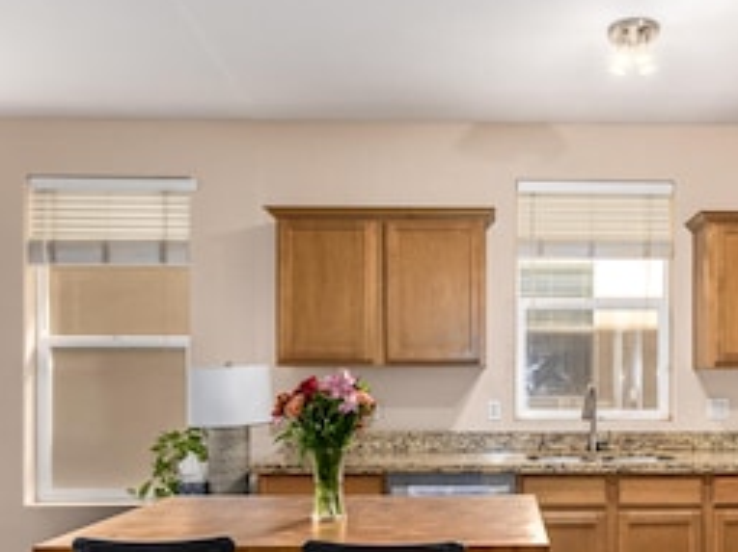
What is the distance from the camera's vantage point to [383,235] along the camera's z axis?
4.70 m

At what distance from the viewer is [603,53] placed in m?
3.97

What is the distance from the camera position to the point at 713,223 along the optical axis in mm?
4463

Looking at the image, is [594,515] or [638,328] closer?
[594,515]

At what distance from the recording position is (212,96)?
4909mm

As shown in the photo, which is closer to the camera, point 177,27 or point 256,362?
point 177,27

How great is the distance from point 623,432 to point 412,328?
1.35 metres

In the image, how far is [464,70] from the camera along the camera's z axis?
14.1ft

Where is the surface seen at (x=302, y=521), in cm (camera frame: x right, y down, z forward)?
(-19, 74, 261)

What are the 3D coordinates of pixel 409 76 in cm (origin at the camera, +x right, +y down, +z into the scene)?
(23, -94, 441)

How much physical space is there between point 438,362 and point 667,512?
1.42 m

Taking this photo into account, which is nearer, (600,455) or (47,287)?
(600,455)

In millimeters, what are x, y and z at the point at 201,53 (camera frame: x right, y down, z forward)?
(-709, -973, 4310)

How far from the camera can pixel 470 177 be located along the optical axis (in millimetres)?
5079

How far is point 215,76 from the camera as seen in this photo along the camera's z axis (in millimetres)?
4597

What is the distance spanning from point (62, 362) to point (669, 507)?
11.7 ft

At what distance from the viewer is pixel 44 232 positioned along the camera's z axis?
5.45m

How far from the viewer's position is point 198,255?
17.3ft

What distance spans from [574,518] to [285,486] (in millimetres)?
1443

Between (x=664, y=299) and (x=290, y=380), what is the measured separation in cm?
220

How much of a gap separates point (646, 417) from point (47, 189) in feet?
12.0
